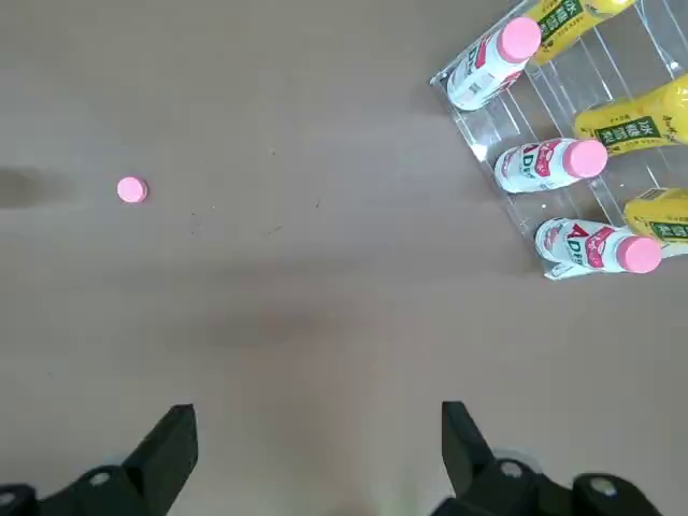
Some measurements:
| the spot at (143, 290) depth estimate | 661 mm |
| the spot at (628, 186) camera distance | 583 mm |
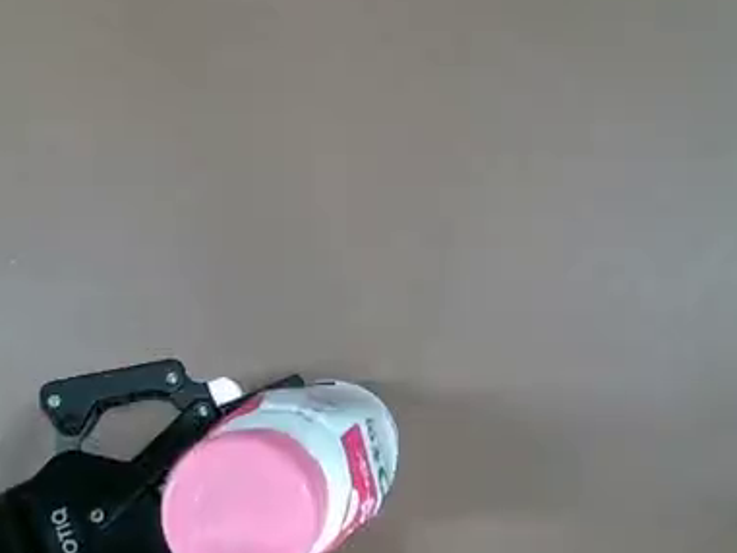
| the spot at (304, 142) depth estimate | 402 mm |
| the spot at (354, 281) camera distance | 391 mm |
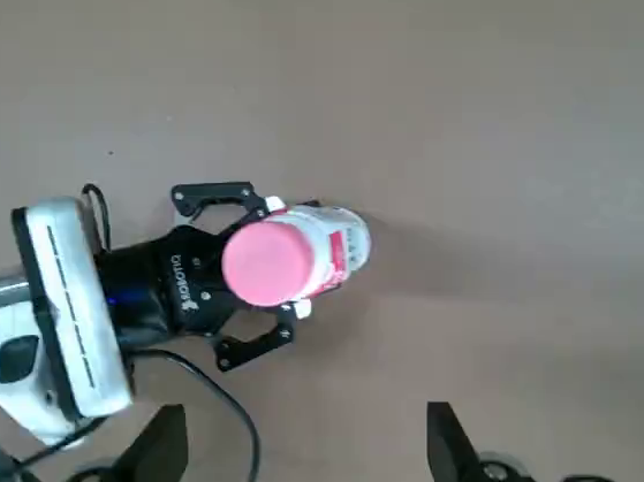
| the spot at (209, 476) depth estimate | 442 mm |
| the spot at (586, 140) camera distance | 365 mm |
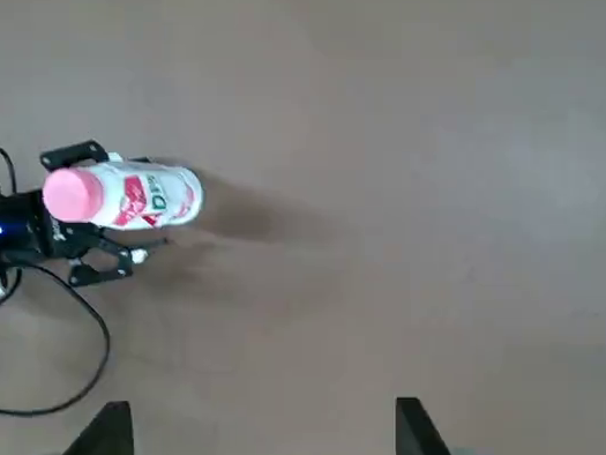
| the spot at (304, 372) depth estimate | 522 mm |
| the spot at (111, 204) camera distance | 341 mm |
